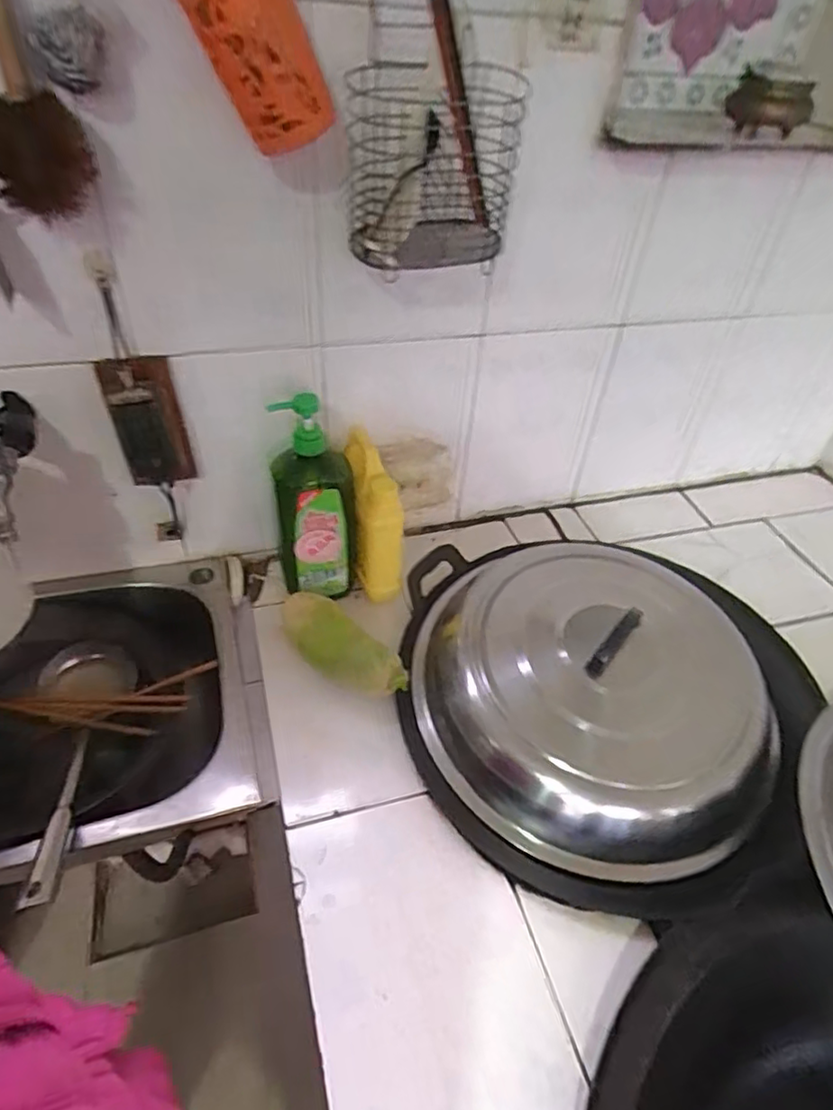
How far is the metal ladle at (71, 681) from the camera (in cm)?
66.0
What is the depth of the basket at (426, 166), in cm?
57.5
